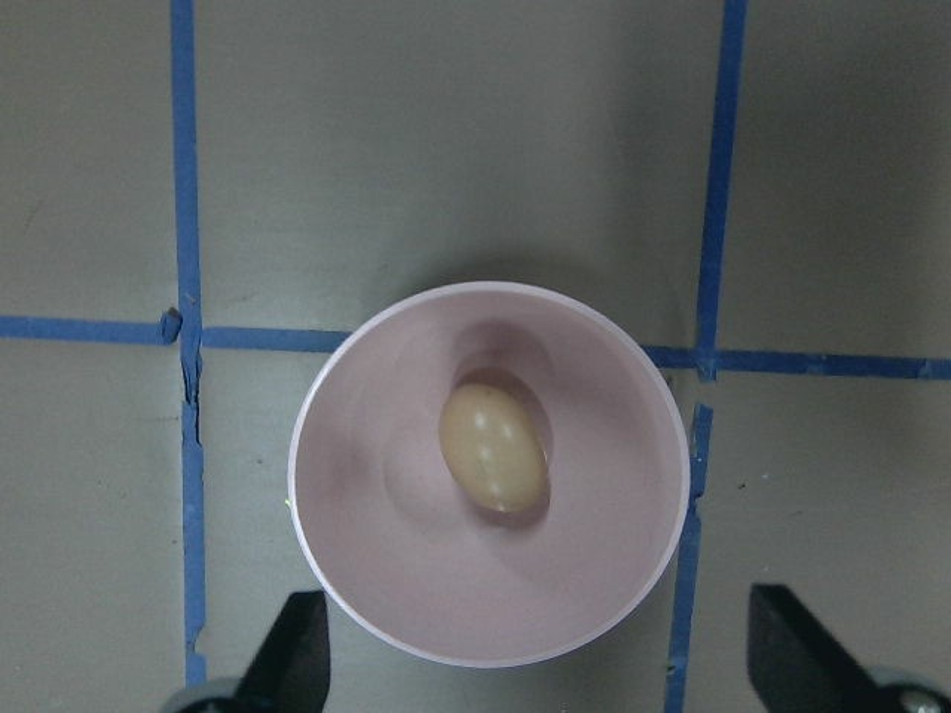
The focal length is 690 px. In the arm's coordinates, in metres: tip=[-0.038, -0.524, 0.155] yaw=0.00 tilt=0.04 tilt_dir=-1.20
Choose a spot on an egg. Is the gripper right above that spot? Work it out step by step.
Egg: pixel (491, 444)
Spot straight below the gripper: (505, 457)
Error right in the picture: about -0.006 m
Error up in the picture: about 0.005 m
Picture right, in the arm's axes = (cos(yaw), sin(yaw)) = (cos(0.00), sin(0.00)) = (1.000, 0.000)
Picture up, in the arm's axes = (-sin(yaw), cos(yaw)) = (0.000, 1.000)
Move = error right * picture right + error up * picture up = -0.006 * (1.000, 0.000) + 0.005 * (0.000, 1.000) = (-0.006, 0.005) m
Target = tip + move = (-0.038, -0.524) + (-0.006, 0.005) = (-0.044, -0.519) m
Length of the move = sqrt((-0.006)^2 + 0.005^2) = 0.008 m
Lined up (within 0.02 m)? 0.008 < 0.02, so yes
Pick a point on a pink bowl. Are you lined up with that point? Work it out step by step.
Pink bowl: pixel (461, 585)
Spot straight below the gripper: (505, 457)
Error right in the picture: about -0.019 m
Error up in the picture: about -0.061 m
Picture right, in the arm's axes = (cos(yaw), sin(yaw)) = (cos(0.00), sin(0.00)) = (1.000, 0.000)
Picture up, in the arm's axes = (-sin(yaw), cos(yaw)) = (0.000, 1.000)
Move = error right * picture right + error up * picture up = -0.019 * (1.000, 0.000) + (-0.061) * (0.000, 1.000) = (-0.019, -0.061) m
Target = tip + move = (-0.038, -0.524) + (-0.019, -0.061) = (-0.057, -0.585) m
Length of the move = sqrt((-0.019)^2 + (-0.061)^2) = 0.064 m
Lined up (within 0.02 m)? 0.064 >= 0.02, so no
